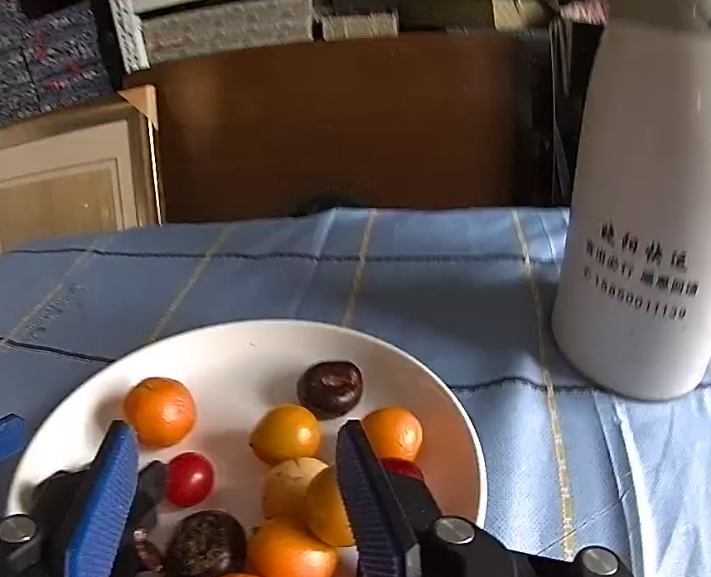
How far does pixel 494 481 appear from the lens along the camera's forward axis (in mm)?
272

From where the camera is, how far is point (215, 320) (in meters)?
0.418

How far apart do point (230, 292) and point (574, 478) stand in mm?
325

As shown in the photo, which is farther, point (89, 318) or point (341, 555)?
point (89, 318)

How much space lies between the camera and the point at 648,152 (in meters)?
0.256

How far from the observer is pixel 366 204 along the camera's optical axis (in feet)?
3.651

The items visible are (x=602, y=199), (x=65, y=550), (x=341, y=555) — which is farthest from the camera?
(x=602, y=199)

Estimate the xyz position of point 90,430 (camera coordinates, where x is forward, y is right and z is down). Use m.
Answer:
(0.286, -0.167, 0.092)

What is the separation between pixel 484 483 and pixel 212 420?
17.5cm

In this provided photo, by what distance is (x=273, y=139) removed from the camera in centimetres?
106.6

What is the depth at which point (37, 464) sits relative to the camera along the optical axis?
24.2cm

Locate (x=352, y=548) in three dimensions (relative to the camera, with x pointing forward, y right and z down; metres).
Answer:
(0.233, 0.004, 0.129)

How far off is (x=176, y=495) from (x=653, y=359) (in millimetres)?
307

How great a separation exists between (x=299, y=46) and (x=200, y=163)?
346 mm

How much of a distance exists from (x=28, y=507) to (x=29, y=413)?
127mm

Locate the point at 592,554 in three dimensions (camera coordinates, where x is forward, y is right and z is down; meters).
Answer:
(0.074, 0.044, 0.044)

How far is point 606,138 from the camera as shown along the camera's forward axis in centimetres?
28.0

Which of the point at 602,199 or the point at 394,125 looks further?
the point at 394,125

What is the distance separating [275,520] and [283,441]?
0.055 metres

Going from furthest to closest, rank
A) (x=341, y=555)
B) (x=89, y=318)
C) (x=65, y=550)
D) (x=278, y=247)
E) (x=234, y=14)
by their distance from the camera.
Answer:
(x=234, y=14), (x=278, y=247), (x=89, y=318), (x=341, y=555), (x=65, y=550)

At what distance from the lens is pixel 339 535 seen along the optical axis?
0.650 feet

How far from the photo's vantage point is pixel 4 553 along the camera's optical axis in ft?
0.190

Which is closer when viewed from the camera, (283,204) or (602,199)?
(602,199)
